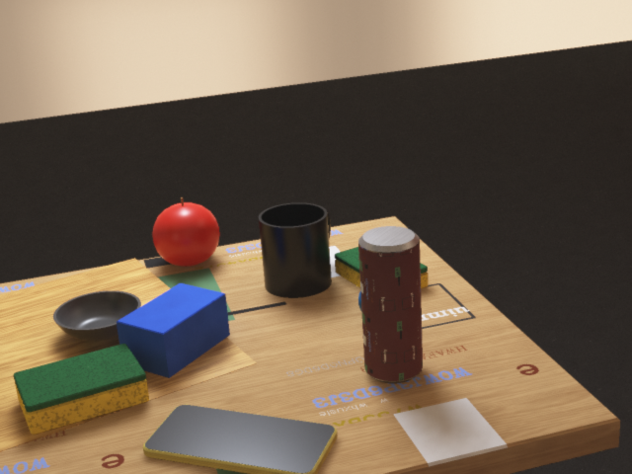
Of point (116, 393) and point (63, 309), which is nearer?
point (116, 393)

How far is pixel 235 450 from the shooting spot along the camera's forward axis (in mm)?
769

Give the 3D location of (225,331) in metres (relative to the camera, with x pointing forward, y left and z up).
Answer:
(0.961, 0.090, -0.094)

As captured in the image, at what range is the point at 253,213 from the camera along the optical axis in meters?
3.682

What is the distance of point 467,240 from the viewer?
330.7 cm

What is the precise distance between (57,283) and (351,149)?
3315 millimetres

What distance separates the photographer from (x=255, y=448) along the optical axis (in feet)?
2.526

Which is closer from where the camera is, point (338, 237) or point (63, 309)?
point (63, 309)

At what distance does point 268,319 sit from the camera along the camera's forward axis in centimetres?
99.7

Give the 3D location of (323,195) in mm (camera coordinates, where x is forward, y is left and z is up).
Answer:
(3827, -29, 167)

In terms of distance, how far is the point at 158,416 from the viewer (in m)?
0.839

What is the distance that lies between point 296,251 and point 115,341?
0.684 feet

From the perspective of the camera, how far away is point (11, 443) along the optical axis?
813 mm

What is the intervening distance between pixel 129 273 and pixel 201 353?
0.235 meters

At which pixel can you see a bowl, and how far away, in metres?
(95, 314), 1.016 metres

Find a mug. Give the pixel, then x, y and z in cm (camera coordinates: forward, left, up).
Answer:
(295, 250), at (101.9, 2.1, -1.4)

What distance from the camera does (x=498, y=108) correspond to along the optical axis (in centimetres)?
486.1

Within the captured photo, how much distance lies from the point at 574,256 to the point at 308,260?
2267mm
